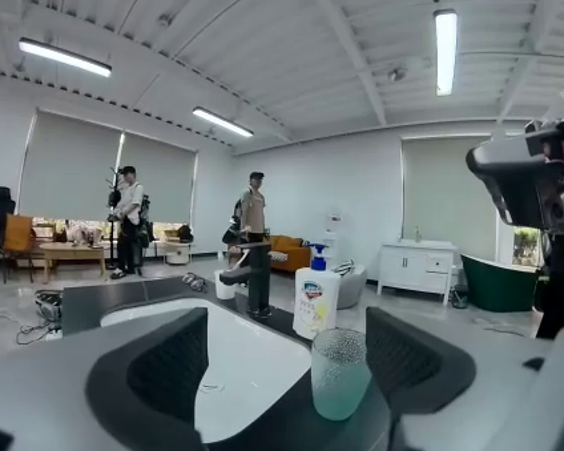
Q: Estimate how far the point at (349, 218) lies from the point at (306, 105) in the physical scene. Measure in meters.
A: They're about 2.132 meters apart.
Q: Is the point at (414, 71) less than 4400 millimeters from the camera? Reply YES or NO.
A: YES
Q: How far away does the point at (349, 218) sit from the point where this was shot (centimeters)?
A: Approximately 358.6 centimeters.
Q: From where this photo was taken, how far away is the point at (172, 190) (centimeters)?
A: Close to 414.2 centimeters.
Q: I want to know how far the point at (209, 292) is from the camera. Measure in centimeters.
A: The depth is 61.7 centimeters.
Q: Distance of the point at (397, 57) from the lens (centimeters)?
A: It's roughly 165.8 centimeters from the lens.
